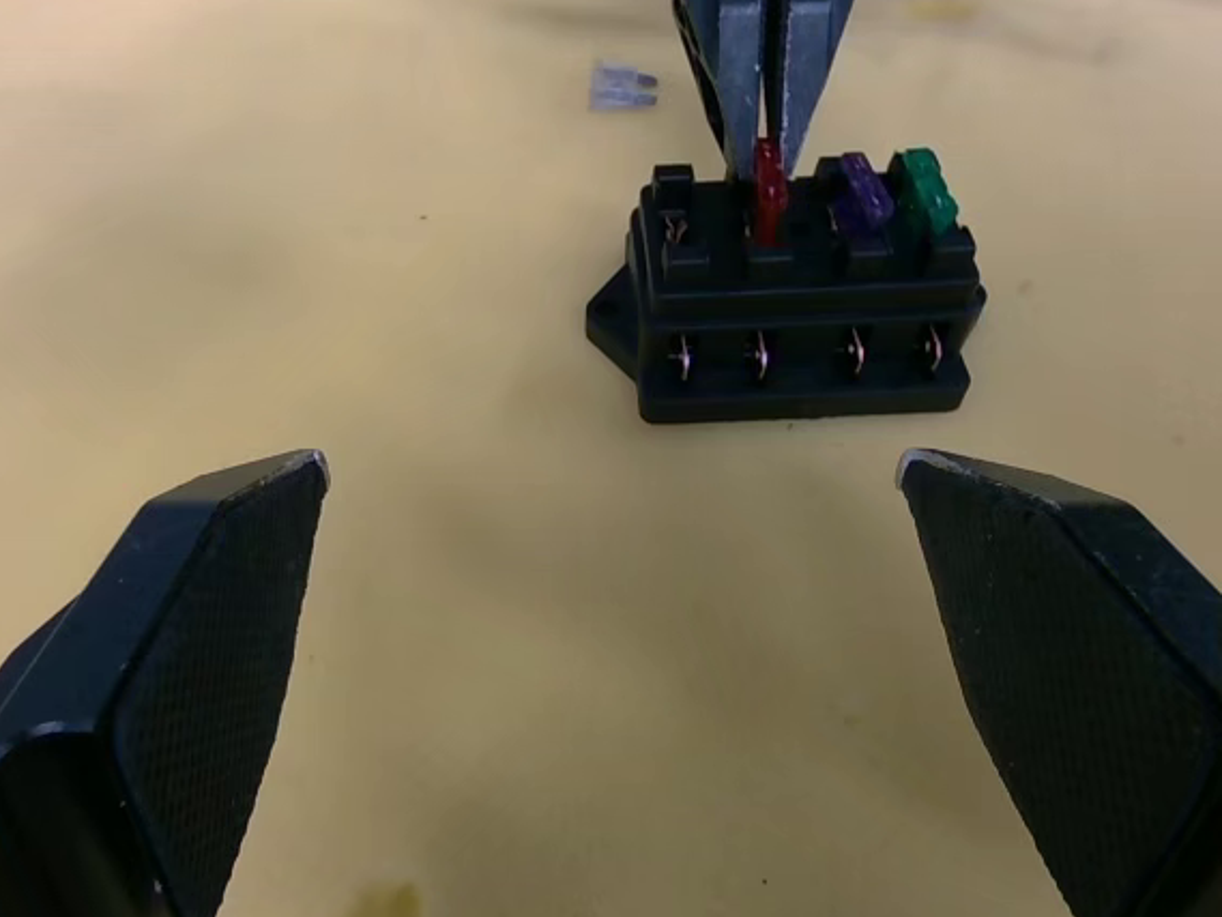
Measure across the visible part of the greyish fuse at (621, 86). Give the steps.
Actual span ≈ 1.7 cm
Edges: (591, 86), (656, 86)
Span in pixels = 656 − 591 = 65 px
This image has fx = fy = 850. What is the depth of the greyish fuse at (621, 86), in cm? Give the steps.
Distance from the camera = focal length × actual span ÷ span in pixels = 850 × 1.7 ÷ 65 = 22.2 cm
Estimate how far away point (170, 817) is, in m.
0.06
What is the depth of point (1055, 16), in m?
0.23
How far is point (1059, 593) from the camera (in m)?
0.07
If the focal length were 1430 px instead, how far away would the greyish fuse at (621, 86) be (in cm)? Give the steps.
Distance from the camera = focal length × actual span ÷ span in pixels = 1430 × 1.7 ÷ 65 = 37.4 cm
